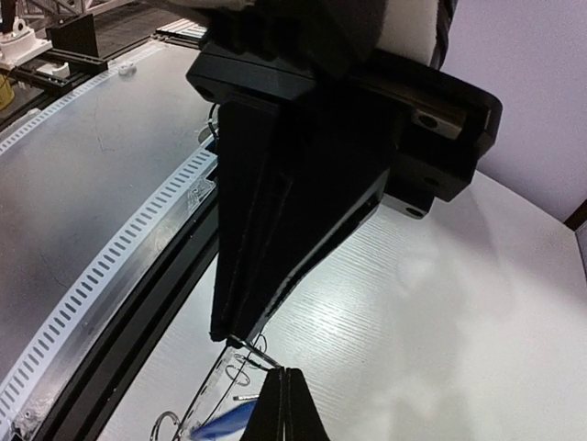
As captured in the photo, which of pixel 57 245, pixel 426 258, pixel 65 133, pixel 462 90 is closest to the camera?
pixel 462 90

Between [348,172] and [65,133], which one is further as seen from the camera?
[65,133]

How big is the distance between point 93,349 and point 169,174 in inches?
10.53

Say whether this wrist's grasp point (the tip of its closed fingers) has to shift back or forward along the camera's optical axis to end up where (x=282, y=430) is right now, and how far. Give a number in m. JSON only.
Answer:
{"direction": "back", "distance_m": 0.032}

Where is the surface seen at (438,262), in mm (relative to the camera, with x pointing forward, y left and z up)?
(421, -225, -60)

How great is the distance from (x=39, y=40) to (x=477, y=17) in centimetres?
110.2

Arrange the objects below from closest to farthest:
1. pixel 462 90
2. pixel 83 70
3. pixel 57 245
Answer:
pixel 462 90, pixel 57 245, pixel 83 70

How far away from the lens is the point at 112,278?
0.326m

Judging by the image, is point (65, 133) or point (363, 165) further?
point (65, 133)

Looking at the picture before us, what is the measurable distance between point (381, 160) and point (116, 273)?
0.348m

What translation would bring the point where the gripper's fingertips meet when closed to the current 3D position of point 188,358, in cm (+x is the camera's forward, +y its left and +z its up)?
(19.7, 10.0, -8.8)

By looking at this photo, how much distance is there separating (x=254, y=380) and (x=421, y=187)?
0.866 ft

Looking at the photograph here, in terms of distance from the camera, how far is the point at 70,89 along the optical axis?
1.773ft

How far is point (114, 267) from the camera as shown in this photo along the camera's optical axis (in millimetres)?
335

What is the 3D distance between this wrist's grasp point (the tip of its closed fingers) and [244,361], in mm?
230

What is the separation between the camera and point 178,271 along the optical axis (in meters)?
0.350

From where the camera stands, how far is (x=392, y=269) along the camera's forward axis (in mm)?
401

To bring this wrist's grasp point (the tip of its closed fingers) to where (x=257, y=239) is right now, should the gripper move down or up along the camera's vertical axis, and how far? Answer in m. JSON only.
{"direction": "up", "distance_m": 0.047}

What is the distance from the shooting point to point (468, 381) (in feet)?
1.021

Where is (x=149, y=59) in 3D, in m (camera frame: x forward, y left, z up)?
(0.666, 0.339, 0.405)

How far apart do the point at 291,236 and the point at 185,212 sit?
1.131ft

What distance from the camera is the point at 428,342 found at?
341 mm

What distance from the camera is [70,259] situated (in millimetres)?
325

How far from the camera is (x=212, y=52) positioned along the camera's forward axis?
0.278 feet

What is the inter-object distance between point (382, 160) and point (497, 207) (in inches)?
24.08

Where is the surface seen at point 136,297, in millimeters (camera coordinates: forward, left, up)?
(320, 168, -85)

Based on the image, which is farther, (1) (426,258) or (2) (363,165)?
(1) (426,258)
